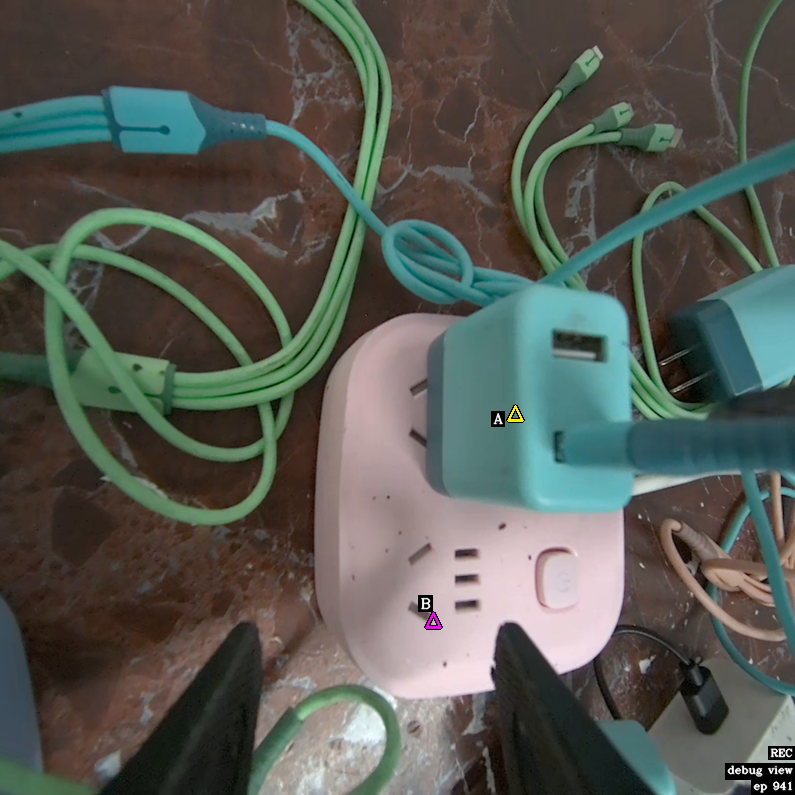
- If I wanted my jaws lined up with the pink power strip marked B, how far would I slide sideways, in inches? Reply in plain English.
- Around 0.6 inches right.
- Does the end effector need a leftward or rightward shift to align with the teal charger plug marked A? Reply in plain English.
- Pretty sure it's right.
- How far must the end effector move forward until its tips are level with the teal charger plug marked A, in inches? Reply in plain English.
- I'd say 0.4 inches.
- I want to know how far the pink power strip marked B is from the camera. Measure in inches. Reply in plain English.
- Depth: 4.6 inches.
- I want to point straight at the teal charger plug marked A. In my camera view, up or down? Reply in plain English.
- Up, toward the teal charger plug marked A.
